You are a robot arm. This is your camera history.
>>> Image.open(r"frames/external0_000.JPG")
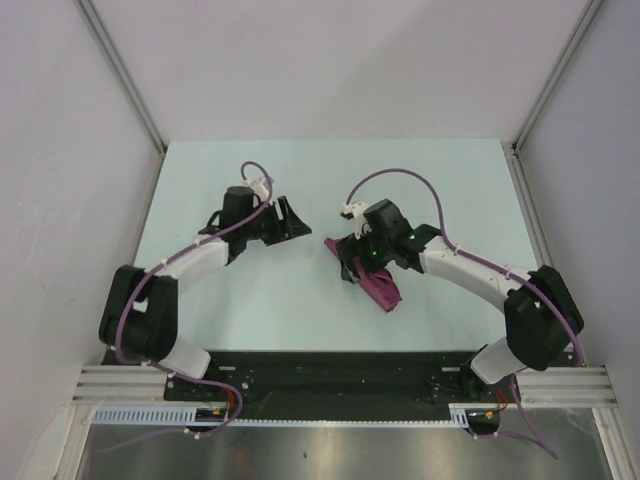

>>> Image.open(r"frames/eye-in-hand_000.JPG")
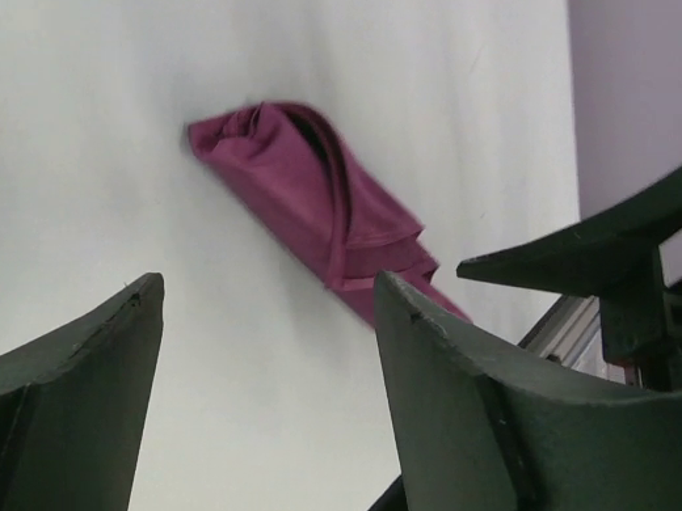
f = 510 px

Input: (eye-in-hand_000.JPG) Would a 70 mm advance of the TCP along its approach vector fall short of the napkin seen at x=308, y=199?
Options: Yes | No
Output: Yes
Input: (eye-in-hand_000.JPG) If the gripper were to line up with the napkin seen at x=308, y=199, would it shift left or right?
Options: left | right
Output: right
